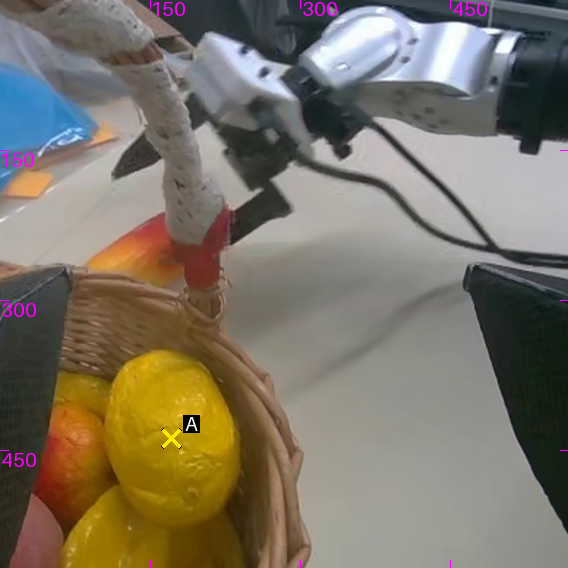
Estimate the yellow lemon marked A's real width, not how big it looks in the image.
I'd put it at 4.6 cm.
